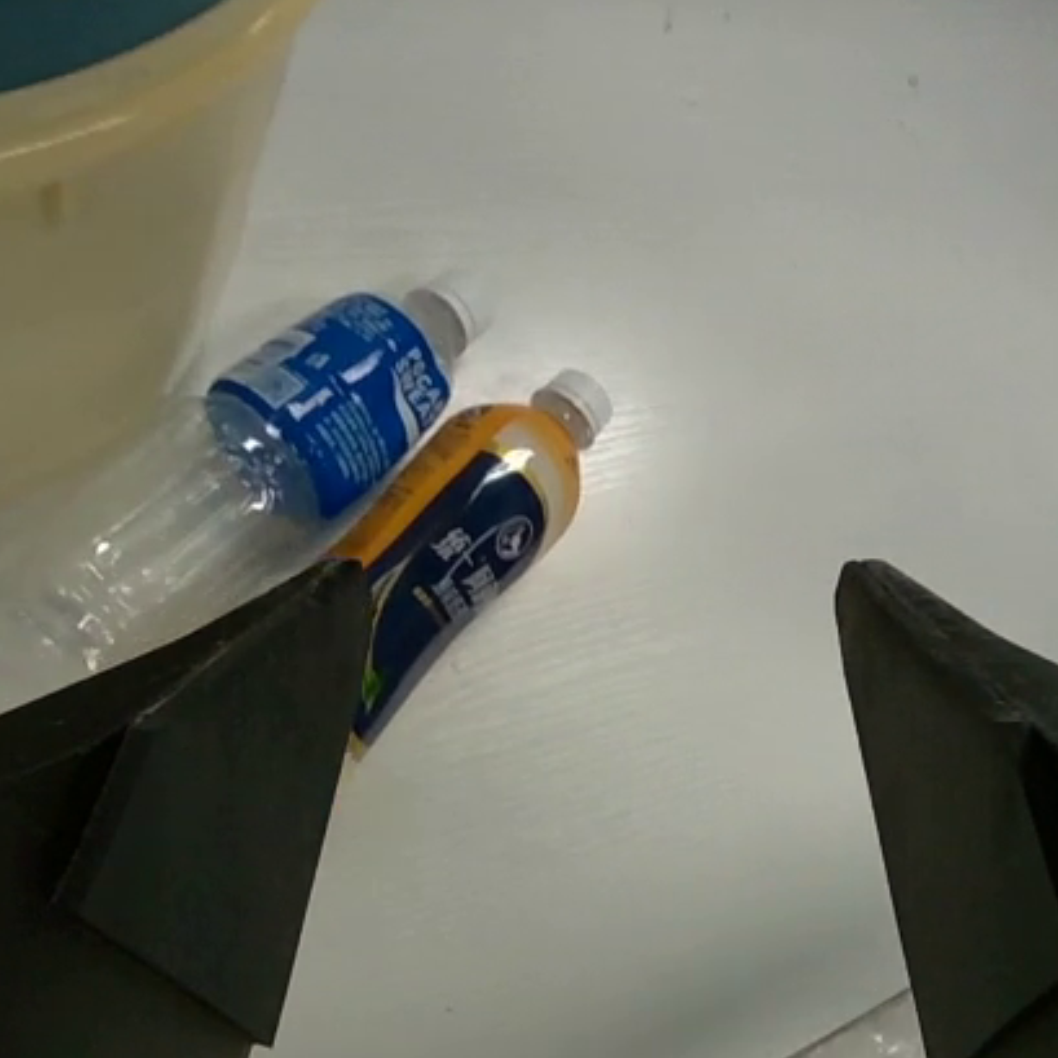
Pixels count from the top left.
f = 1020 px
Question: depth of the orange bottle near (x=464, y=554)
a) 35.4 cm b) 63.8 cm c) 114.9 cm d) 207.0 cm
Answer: a

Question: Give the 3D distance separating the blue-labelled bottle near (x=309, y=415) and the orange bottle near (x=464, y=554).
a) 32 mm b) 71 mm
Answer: b

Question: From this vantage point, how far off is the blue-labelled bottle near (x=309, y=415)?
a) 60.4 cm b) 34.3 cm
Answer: b

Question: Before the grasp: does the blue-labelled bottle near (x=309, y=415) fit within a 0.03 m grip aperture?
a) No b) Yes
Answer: a

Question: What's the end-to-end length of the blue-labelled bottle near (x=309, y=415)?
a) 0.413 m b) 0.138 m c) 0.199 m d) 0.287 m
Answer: c

